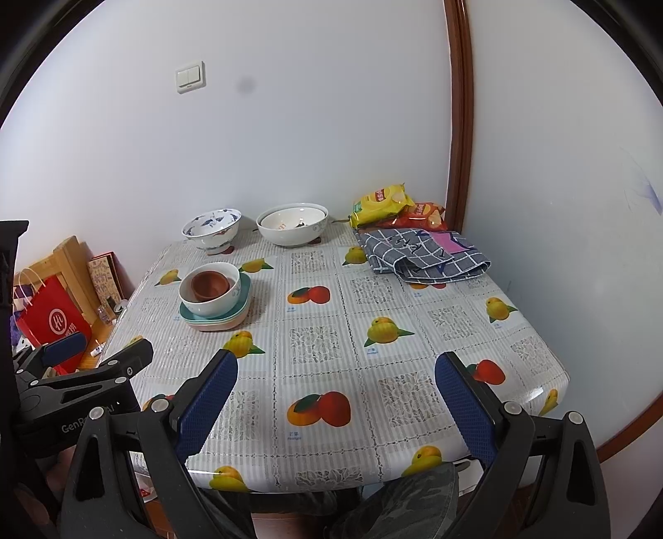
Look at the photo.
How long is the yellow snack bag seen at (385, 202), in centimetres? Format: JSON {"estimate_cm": 16.0}
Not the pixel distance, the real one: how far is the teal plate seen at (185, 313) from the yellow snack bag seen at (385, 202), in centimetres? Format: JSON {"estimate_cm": 55.0}
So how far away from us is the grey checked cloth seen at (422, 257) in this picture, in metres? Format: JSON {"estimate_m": 0.545}
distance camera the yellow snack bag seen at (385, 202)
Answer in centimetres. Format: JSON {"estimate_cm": 65.7}
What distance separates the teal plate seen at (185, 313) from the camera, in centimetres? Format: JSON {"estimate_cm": 40.2}
